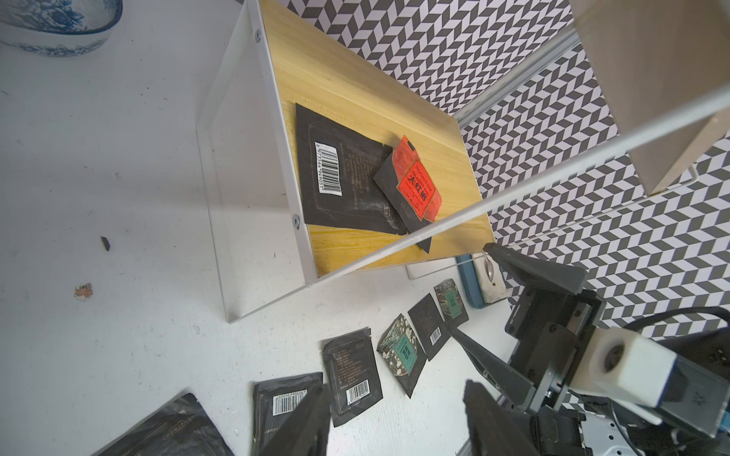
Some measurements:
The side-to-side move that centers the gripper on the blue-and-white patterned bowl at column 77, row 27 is 9.1 in left.
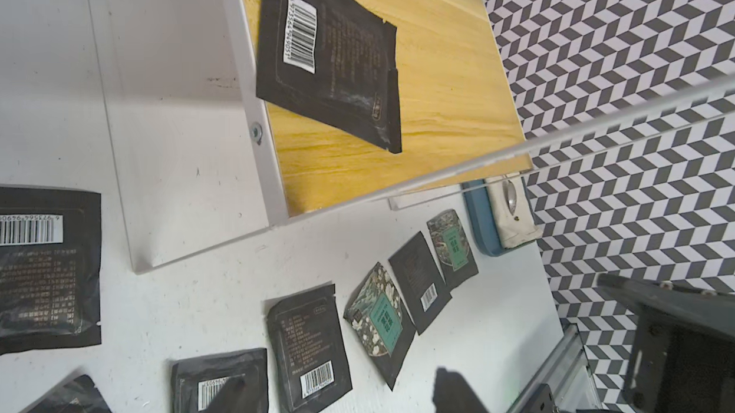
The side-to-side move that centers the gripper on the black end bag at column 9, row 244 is 7.0 in left.
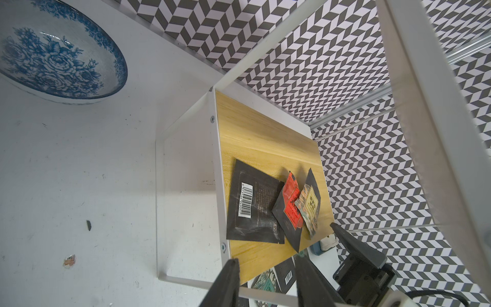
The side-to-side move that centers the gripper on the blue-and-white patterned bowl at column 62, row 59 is 9.7 in left.
